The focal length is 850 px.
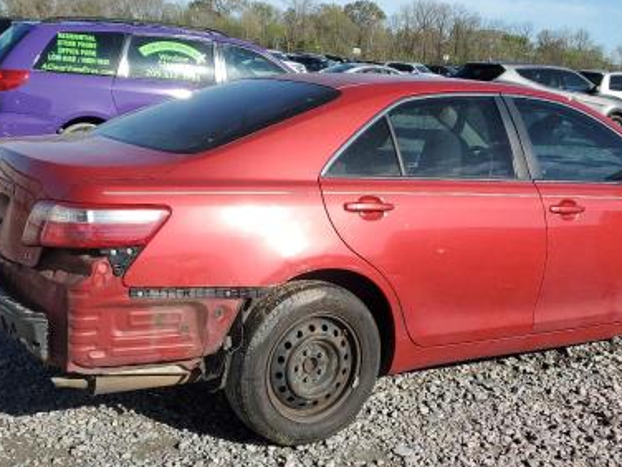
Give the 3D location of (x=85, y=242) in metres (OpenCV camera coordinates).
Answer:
(-0.87, 0.04, 3.35)

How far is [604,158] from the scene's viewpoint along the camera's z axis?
187 inches

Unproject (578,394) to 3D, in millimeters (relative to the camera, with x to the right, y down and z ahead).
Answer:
(1469, 887, 4620)

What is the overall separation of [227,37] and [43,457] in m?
7.30

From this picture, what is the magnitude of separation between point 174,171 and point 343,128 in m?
0.83

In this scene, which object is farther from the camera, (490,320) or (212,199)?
(490,320)

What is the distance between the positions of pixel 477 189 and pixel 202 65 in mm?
6262

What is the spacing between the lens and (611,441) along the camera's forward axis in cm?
408

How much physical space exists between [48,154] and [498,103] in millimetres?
2269

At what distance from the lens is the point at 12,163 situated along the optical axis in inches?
153

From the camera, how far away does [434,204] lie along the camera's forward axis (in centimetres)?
400

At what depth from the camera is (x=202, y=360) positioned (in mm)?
3570

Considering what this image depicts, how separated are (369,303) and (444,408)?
2.57ft

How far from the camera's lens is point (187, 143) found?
12.8ft

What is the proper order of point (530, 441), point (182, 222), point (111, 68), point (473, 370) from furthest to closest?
point (111, 68), point (473, 370), point (530, 441), point (182, 222)

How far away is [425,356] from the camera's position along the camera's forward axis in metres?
4.14

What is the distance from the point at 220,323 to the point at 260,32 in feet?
236

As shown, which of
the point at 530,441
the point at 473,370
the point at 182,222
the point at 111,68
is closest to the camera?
the point at 182,222

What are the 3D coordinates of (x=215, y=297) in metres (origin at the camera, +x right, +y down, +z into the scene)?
(-0.39, 0.26, 3.49)

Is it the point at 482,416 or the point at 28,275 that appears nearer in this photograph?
the point at 28,275

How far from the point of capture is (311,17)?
74.8 meters

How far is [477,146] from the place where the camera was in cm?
434

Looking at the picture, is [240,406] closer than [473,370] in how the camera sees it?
Yes
